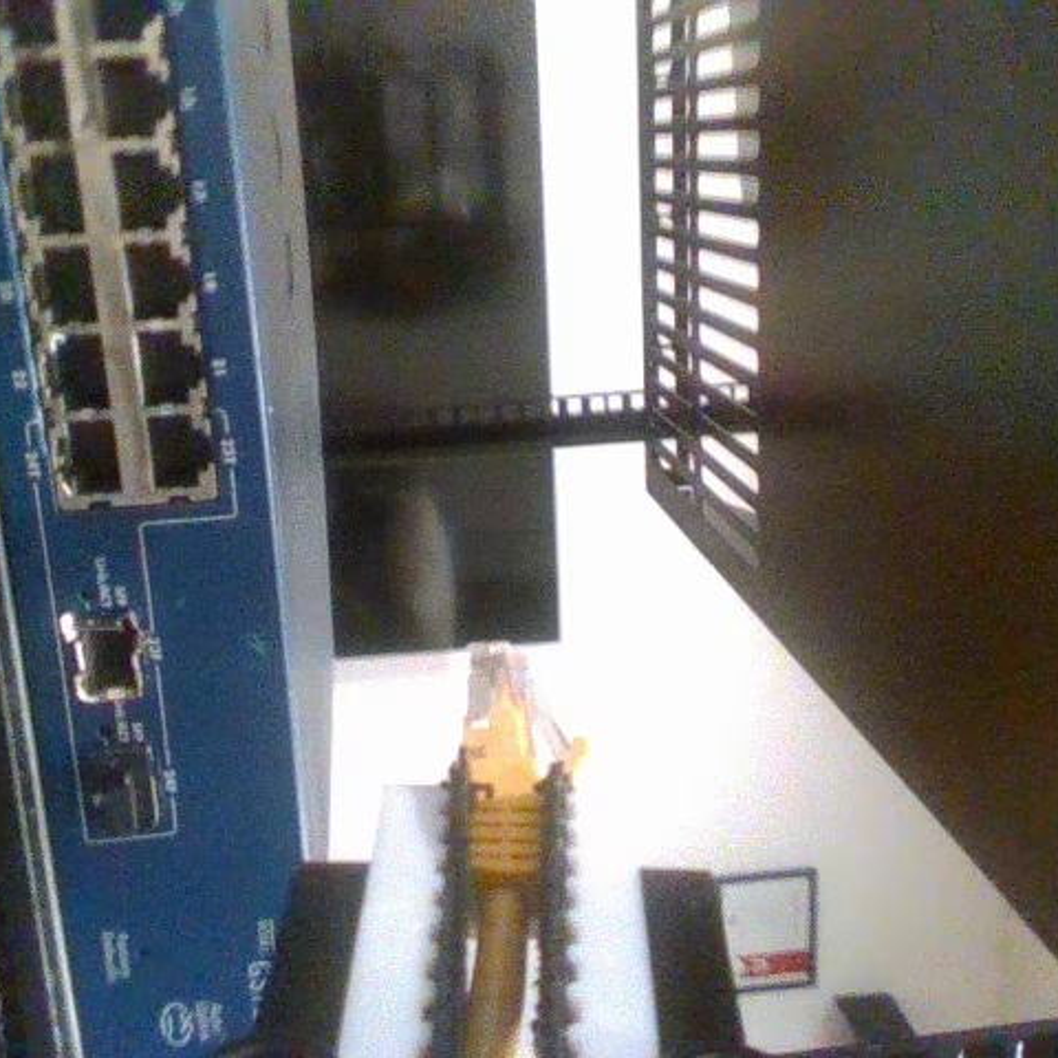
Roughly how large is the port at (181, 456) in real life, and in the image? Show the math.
Actual span ≈ 1.2 cm
Endpoints: (178, 416), (185, 488)
Span in the image = √((185 − 178)² + (488 − 416)²) = 72 px
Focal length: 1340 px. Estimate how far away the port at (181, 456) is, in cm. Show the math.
Depth = focal length × actual span / span in the image = 1340 × 1.2 / 72 = 22.3 cm
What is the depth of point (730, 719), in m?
3.766
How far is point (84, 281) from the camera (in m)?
0.216
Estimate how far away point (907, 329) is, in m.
0.340
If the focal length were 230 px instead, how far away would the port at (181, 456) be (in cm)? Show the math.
Depth = focal length × actual span / span in the image = 230 × 1.2 / 72 = 3.8 cm
